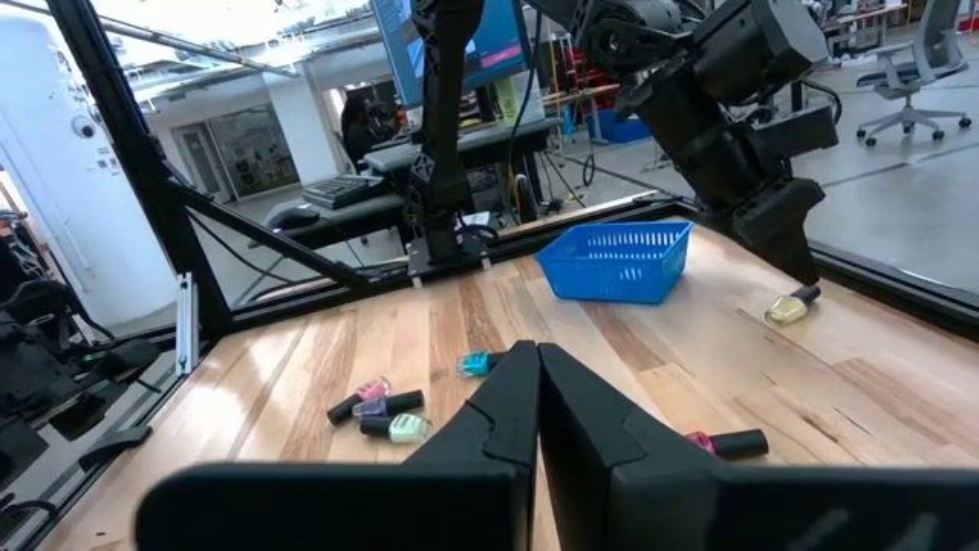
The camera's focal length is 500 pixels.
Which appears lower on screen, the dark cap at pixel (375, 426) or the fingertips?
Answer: The dark cap at pixel (375, 426)
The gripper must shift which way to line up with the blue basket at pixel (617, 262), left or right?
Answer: Right
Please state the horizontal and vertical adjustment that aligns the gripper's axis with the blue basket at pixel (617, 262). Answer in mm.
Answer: Right: 119 mm, then down: 111 mm
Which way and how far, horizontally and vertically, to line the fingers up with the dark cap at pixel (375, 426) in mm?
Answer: Left: 108 mm, then down: 206 mm
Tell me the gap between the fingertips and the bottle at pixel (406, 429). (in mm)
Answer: About 318 mm
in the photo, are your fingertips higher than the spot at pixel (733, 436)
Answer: Yes
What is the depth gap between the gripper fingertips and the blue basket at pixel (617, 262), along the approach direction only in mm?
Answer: About 391 mm
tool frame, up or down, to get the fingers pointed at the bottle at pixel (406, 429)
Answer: Down
